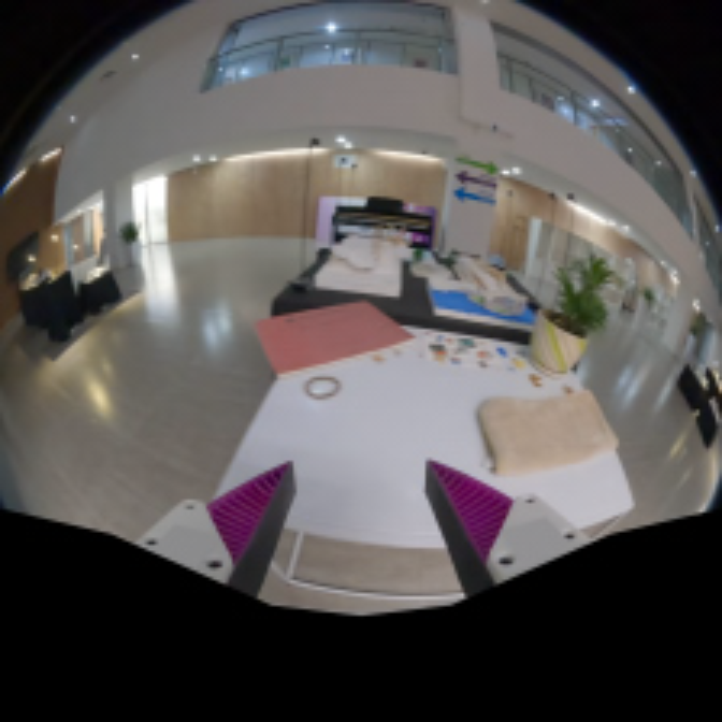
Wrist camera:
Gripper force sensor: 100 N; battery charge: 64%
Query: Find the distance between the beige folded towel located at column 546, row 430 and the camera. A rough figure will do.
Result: 0.5 m
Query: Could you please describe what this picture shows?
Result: The picture shows a wide-angle view of a white table in a large, bright indoor hall, with a folded beige cloth, a ring, a flat pinkish-red item, many small colourful pieces and a potted plant on or beside it, and two gripper fingers in the foreground.
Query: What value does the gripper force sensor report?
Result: 100 N
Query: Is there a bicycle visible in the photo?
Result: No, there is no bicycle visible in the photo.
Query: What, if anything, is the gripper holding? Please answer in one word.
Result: Nothing
